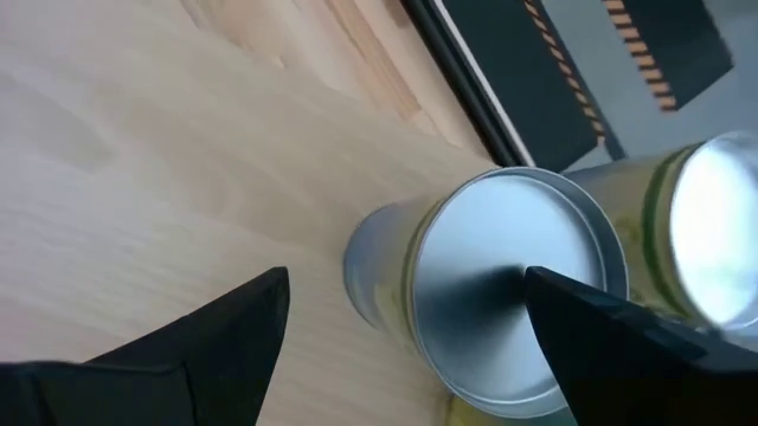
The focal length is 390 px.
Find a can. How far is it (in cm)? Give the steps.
Location: (443, 247)
Endpoints: (425, 361), (572, 183)
Span in pixels = sqrt((572 - 425)^2 + (361 - 183)^2) = 231 px
True span: about 6.9 cm
Distance from the camera = focal length * true span / span in pixels = 390 * 6.9 / 231 = 11.6 cm
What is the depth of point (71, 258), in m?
0.16
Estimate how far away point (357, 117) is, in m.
0.20
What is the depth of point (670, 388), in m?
0.06
